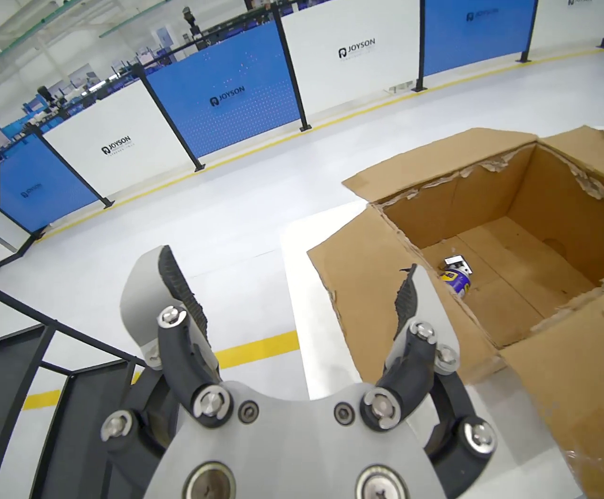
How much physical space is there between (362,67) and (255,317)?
2.713 meters

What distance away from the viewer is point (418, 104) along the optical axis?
2.383 m

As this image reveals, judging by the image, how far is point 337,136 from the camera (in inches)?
92.32

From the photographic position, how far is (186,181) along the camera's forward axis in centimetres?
256.6

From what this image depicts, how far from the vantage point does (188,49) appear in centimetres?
213.8

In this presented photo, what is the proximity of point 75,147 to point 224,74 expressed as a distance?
6.145 feet

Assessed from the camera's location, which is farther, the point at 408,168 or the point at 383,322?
the point at 408,168

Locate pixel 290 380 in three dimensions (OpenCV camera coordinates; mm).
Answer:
(-52, 579, 985)

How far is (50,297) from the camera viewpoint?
1796 millimetres

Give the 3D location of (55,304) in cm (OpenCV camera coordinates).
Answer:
(-210.2, 46.2, 171.2)

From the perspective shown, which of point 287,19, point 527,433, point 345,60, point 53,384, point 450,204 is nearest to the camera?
point 527,433

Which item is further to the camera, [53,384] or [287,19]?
[287,19]

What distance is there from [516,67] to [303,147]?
9.196ft

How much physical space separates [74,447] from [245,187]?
1.985 metres

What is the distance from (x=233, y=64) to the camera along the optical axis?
2.157 meters

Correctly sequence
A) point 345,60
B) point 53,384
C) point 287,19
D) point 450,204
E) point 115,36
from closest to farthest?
point 450,204 → point 53,384 → point 287,19 → point 345,60 → point 115,36

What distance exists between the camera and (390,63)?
2.388m

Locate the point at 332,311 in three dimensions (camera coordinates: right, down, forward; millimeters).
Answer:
(55, 112, 413)

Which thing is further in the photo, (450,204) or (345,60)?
(345,60)

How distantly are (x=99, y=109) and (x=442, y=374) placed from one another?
3.343 meters

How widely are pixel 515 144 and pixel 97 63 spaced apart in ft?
17.002

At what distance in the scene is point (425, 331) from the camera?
8.5 centimetres

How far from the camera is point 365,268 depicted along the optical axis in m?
0.296
